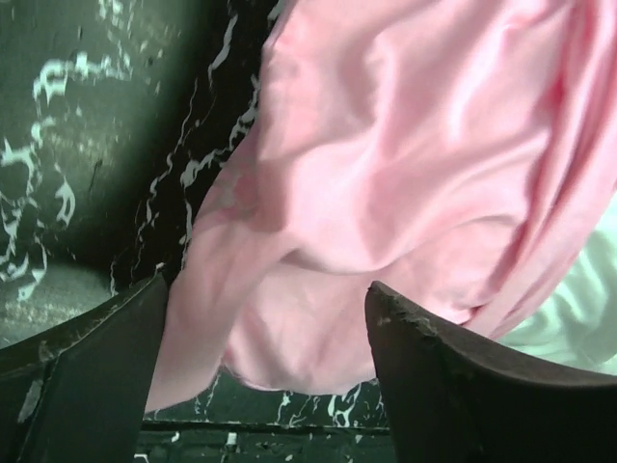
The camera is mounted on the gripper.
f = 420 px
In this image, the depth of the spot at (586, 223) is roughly 0.254 m.
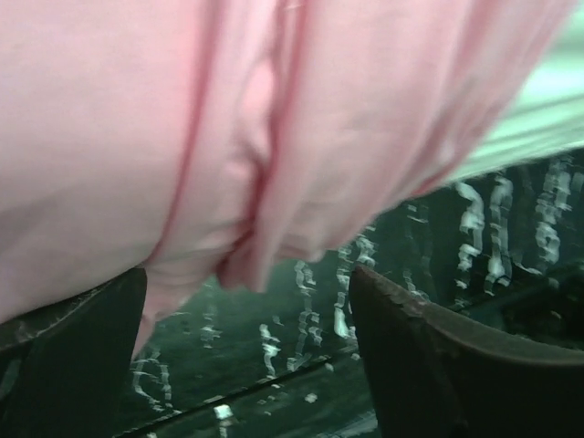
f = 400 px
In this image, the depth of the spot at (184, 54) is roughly 0.094 m.
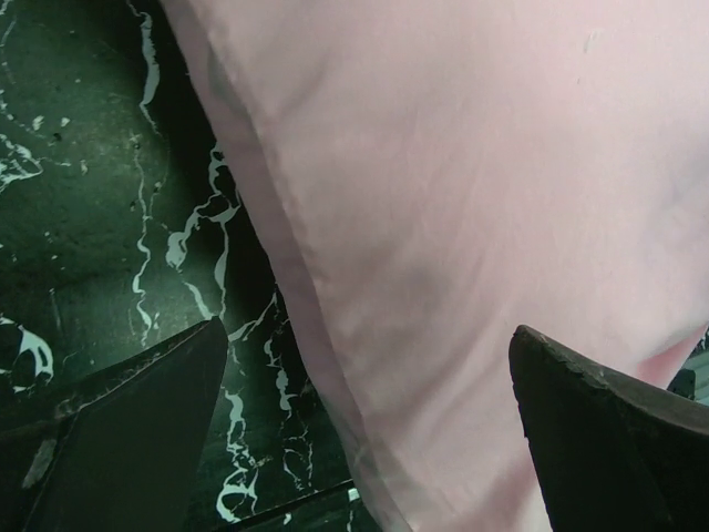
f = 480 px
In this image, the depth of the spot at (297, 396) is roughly 0.332 m.
